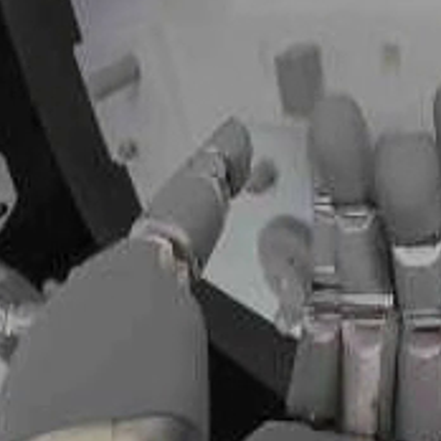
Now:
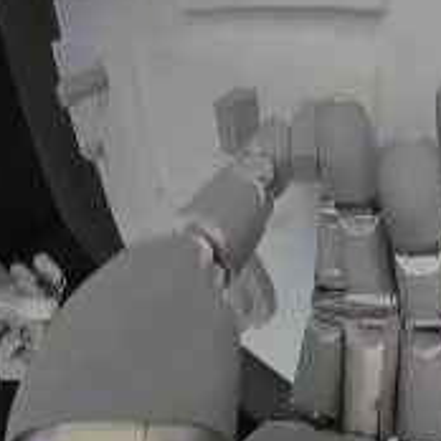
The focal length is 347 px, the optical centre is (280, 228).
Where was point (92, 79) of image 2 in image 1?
[121, 72]
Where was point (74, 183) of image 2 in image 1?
[103, 189]
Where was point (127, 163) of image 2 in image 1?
[165, 157]
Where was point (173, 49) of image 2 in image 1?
[214, 20]
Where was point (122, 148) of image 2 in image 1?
[159, 139]
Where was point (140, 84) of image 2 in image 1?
[176, 68]
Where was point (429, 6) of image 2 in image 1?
out of view
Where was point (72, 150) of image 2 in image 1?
[99, 154]
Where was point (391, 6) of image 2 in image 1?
out of view
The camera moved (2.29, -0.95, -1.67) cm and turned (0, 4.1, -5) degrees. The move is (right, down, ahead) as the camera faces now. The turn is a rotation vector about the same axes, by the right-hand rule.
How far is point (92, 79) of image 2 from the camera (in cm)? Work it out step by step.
In image 1: (121, 72)
Lens distortion: too large to triangulate
Depth ≈ 21.8 cm
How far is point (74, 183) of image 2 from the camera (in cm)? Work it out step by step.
In image 1: (103, 189)
Lens distortion: too large to triangulate
Depth ≈ 47.5 cm
